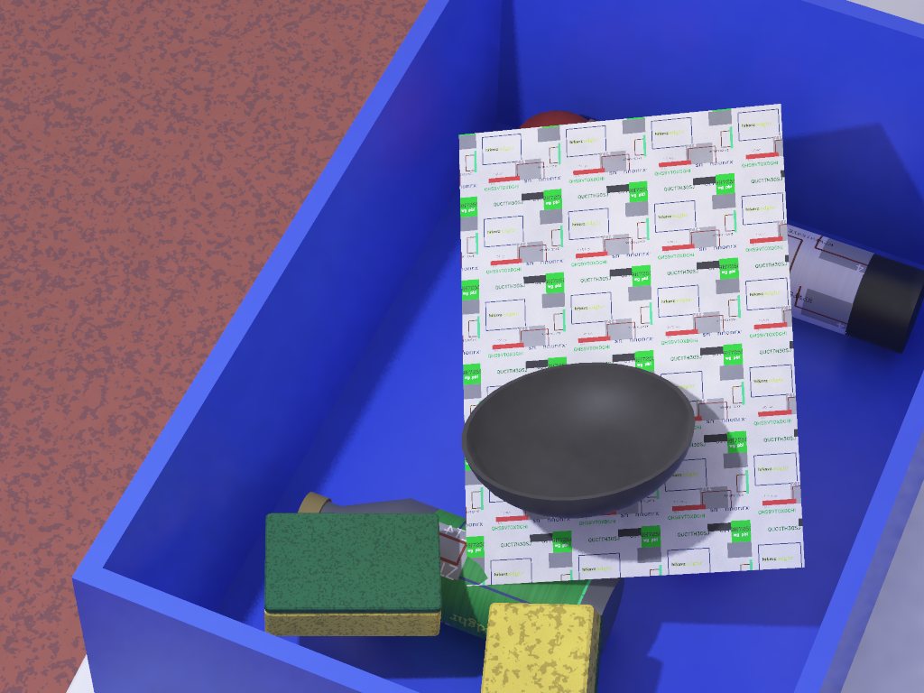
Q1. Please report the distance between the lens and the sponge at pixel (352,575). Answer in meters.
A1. Depth: 1.54m.

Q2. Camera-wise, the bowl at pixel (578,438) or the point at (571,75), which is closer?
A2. The closer one is the bowl at pixel (578,438).

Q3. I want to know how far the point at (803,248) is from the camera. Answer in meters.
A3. I'd estimate 1.75m.

